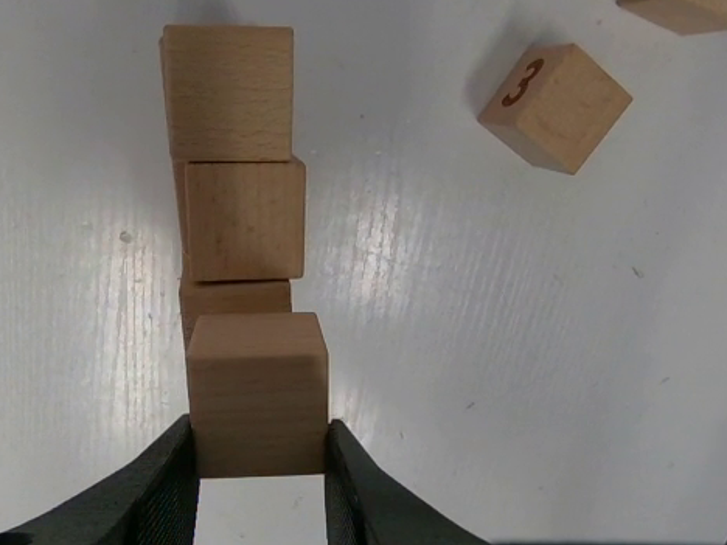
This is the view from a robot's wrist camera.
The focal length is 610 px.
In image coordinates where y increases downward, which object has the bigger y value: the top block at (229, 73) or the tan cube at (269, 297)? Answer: the tan cube
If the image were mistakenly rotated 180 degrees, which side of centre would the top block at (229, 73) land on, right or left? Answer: right
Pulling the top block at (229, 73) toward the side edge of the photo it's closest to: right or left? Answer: left
